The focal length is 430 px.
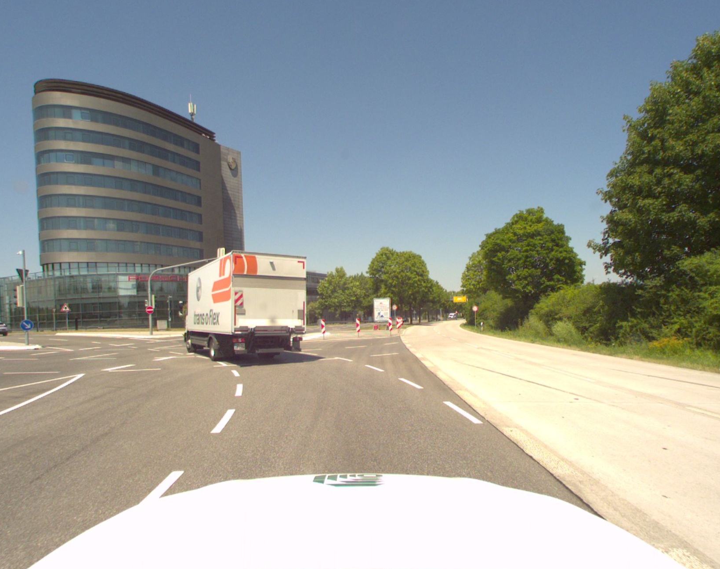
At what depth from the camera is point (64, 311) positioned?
40.3m

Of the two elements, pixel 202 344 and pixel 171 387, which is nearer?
pixel 171 387

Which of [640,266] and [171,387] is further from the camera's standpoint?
[640,266]

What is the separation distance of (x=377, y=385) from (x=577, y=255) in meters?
35.0

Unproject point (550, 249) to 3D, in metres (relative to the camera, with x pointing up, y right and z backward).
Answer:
(2.94, 16.74, -38.73)

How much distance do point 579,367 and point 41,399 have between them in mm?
13544

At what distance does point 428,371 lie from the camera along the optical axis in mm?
11596

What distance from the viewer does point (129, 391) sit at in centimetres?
898

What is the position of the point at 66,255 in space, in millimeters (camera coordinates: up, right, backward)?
(4520, -46853, -66188)

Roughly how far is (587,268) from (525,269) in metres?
6.70

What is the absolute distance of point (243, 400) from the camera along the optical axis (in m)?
7.67

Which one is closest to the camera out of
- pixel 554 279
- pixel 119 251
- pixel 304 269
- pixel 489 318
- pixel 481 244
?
pixel 304 269

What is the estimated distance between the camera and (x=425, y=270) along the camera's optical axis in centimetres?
7132

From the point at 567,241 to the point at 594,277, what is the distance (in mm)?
7642

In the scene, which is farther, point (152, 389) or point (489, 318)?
point (489, 318)

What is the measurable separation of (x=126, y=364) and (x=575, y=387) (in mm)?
14062

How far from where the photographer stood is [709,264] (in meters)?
17.0

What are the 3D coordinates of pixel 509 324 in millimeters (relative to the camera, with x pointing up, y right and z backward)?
(-4157, 15531, -45064)

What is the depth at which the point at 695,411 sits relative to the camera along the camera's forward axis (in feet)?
22.3

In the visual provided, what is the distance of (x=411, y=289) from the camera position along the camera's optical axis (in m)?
70.7

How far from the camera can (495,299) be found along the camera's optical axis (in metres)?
53.5

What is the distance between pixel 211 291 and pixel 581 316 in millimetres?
21650

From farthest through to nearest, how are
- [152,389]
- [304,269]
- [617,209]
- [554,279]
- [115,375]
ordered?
1. [554,279]
2. [617,209]
3. [304,269]
4. [115,375]
5. [152,389]
